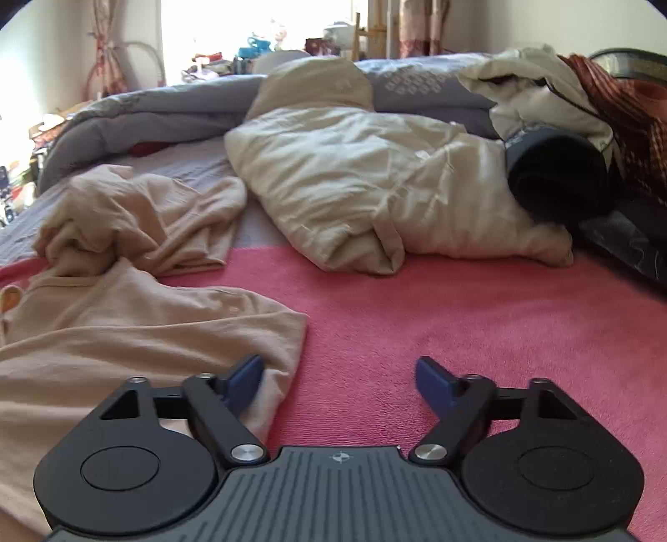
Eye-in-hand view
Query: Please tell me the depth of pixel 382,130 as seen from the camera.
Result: 38.3 cm
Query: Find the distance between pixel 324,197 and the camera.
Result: 26.3 cm
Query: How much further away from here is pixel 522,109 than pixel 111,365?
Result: 22.5 cm
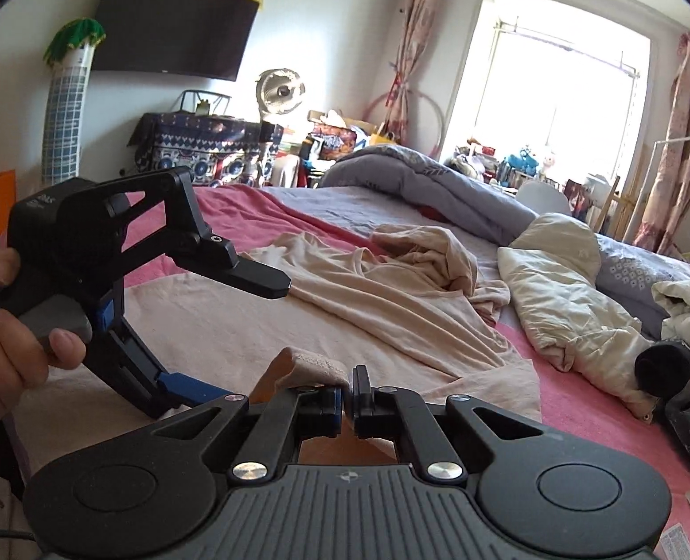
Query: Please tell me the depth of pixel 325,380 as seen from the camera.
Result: 10.6 cm
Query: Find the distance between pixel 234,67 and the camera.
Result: 146.5 cm
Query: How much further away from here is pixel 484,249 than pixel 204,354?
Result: 63.9 cm
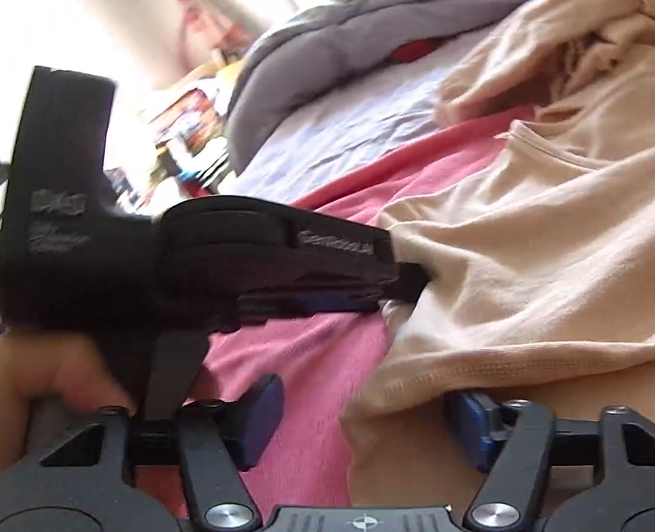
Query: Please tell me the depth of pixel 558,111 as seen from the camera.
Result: 26.3 cm
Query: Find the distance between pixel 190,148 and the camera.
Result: 178.5 cm
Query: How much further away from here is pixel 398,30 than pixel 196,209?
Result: 63.8 cm
